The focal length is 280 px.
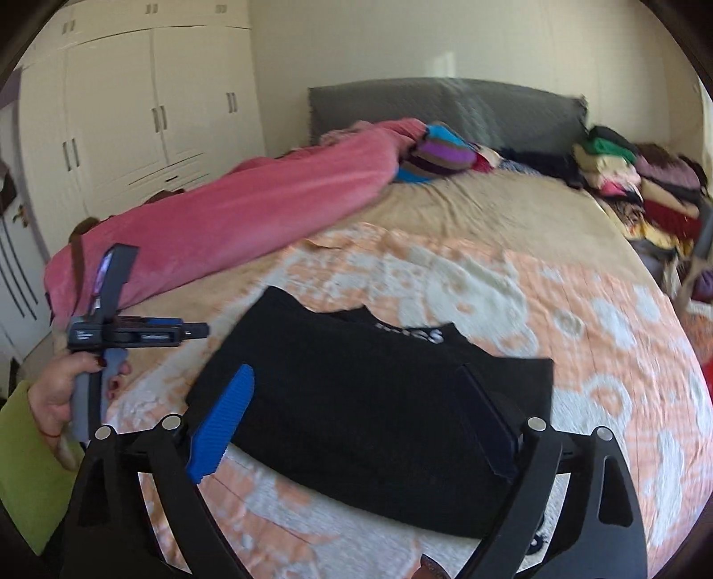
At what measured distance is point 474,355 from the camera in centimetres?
31.9

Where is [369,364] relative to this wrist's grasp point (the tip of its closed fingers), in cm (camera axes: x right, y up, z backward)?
(1.7, -5.0, -19.1)

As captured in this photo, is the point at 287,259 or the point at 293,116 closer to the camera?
the point at 287,259

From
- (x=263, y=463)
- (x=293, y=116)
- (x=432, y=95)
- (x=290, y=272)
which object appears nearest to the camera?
(x=263, y=463)

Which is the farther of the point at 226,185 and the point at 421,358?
the point at 226,185

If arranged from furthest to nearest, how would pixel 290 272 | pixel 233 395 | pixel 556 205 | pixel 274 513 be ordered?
pixel 556 205, pixel 290 272, pixel 274 513, pixel 233 395

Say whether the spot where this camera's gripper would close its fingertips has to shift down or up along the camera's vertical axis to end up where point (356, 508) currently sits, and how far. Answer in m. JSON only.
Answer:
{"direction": "down", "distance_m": 0.163}

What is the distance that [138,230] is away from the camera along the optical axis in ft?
1.611

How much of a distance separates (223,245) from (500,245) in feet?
2.146

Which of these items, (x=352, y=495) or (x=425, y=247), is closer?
(x=352, y=495)

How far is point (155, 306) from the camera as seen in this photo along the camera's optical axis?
0.509m

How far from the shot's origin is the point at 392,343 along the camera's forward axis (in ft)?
1.132

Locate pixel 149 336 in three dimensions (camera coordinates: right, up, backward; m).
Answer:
(-0.192, -0.040, -0.203)

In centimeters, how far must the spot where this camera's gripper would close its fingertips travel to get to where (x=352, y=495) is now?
16.7

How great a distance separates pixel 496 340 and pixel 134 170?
2336 mm

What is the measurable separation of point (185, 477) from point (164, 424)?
2.5 centimetres

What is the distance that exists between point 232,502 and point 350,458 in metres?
0.135

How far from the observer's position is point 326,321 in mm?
385

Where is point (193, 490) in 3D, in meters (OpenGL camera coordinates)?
(-0.037, -0.046, -0.042)

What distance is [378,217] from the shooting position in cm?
76.8

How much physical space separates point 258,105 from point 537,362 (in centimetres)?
307.4

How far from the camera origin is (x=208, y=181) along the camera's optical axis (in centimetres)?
205.0

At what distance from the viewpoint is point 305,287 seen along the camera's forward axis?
1.659 ft

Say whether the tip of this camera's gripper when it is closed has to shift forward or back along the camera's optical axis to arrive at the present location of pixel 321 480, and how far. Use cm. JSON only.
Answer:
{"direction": "forward", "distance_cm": 8.7}

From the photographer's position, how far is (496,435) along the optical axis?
0.226 ft

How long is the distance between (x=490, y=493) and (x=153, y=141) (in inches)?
98.00

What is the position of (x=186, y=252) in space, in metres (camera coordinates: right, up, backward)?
(-0.382, 0.092, -0.535)
